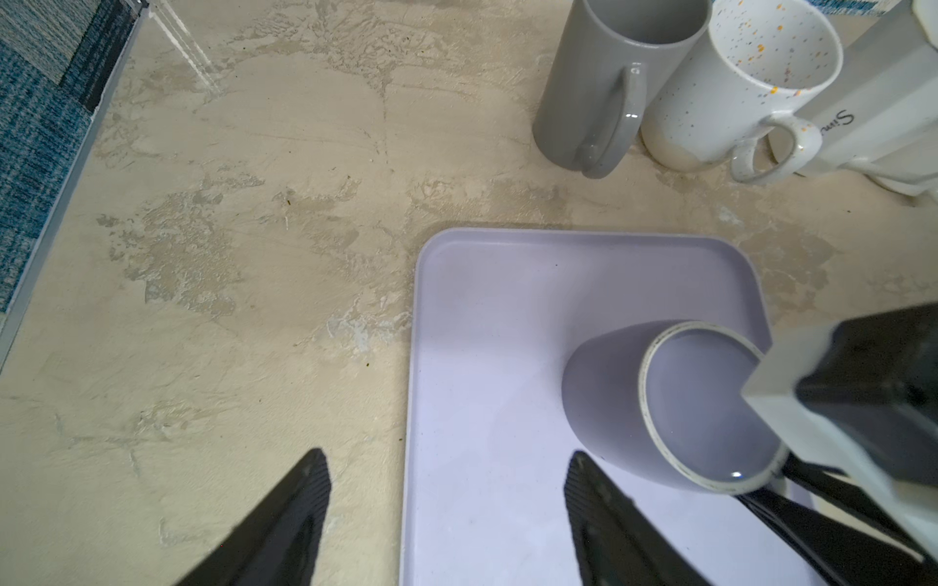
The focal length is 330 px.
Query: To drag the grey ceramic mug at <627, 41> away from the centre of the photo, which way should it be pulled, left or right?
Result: Right
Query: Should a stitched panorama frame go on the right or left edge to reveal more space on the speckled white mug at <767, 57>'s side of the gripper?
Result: Right
